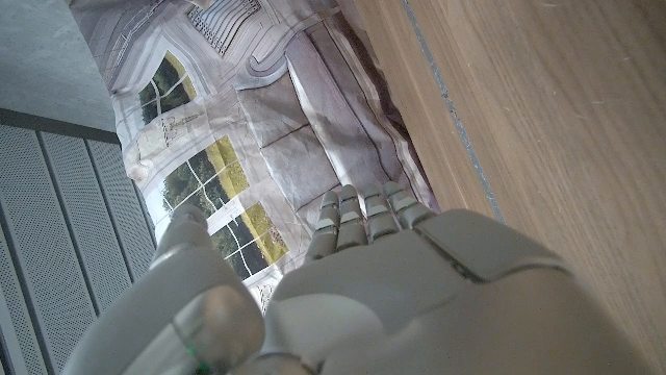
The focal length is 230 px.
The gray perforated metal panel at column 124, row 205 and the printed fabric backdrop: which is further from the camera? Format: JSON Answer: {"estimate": "gray perforated metal panel"}
